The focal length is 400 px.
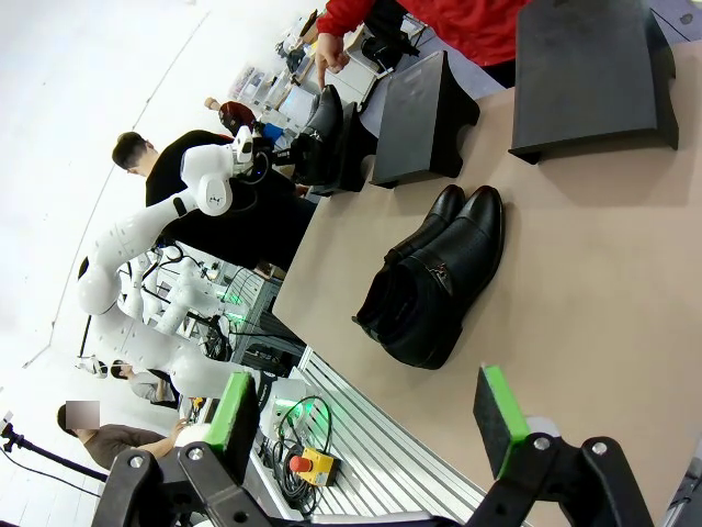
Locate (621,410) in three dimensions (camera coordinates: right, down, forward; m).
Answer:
(0.244, 0.126, 0.286)

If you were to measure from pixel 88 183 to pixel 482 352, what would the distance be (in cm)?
549.2

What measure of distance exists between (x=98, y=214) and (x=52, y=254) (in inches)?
33.51

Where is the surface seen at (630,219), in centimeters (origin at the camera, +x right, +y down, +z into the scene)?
(29.7, -5.5, 34.9)

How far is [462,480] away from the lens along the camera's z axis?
0.56m

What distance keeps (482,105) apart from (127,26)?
18.791 feet

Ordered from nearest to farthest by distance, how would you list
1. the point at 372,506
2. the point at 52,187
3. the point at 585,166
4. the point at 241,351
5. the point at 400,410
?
1. the point at 585,166
2. the point at 400,410
3. the point at 372,506
4. the point at 241,351
5. the point at 52,187

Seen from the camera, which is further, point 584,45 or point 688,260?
point 584,45

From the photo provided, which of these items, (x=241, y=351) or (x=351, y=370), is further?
(x=241, y=351)

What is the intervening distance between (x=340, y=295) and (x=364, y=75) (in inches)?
181.99

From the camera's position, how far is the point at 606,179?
15.45 inches

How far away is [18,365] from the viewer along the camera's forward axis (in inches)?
137.51

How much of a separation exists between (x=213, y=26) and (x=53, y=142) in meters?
2.76

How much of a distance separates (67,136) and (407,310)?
5.57 meters

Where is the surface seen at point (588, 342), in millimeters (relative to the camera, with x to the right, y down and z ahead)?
(238, 71, 347)

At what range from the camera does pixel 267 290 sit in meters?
2.12

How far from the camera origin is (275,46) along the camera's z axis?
5215 millimetres

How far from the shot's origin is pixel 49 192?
13.440 ft

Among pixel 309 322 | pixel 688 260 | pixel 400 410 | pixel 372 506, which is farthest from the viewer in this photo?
pixel 309 322

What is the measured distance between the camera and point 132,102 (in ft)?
14.67

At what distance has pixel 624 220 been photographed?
1.162ft

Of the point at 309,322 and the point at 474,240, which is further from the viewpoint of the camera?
the point at 309,322

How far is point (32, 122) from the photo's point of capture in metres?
3.77
